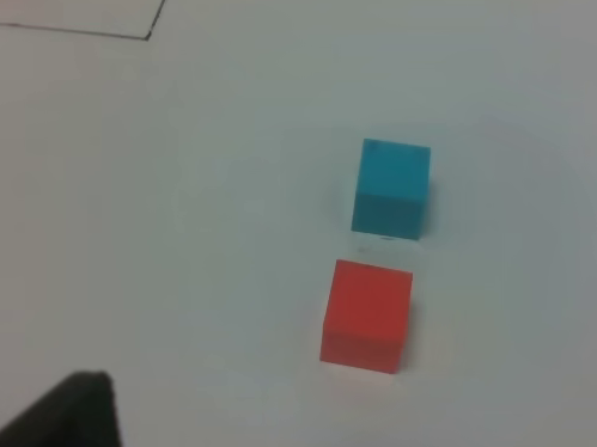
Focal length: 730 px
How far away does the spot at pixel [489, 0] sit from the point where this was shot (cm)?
58 cm

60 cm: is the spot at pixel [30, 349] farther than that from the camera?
No

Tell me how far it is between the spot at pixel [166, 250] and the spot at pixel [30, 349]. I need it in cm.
9 cm

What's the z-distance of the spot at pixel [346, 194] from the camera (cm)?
46 cm

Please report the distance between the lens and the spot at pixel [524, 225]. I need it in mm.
445 mm

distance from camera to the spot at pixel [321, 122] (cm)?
50 cm

